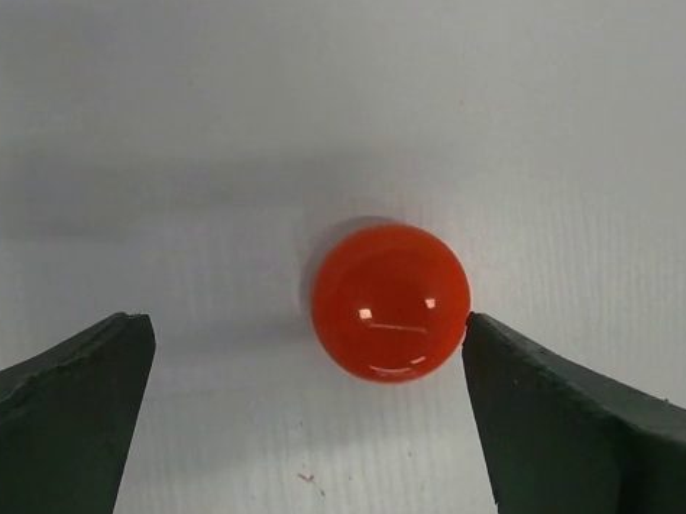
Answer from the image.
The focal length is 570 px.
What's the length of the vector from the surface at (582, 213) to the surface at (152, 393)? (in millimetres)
152 millimetres
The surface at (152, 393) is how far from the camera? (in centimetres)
17.5 centimetres
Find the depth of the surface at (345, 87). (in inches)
6.9 inches
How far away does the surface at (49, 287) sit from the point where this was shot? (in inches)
6.6 inches
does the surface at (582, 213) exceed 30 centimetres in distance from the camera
no
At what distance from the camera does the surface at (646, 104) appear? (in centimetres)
19.3 centimetres
